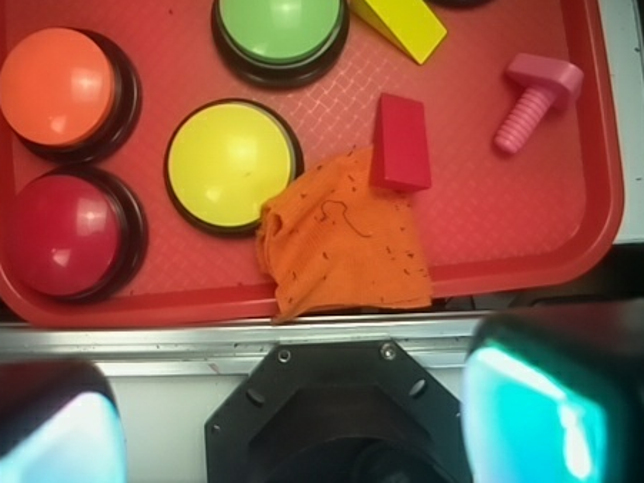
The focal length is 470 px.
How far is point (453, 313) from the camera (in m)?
0.282
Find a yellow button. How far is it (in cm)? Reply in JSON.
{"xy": [229, 162], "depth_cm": 26.7}
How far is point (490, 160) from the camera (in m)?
0.304
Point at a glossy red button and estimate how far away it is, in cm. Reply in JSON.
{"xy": [66, 233], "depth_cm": 26.2}
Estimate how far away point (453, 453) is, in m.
0.259
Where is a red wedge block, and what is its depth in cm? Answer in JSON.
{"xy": [403, 142], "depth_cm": 28.4}
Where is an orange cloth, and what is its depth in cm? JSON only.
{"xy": [343, 237], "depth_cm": 27.3}
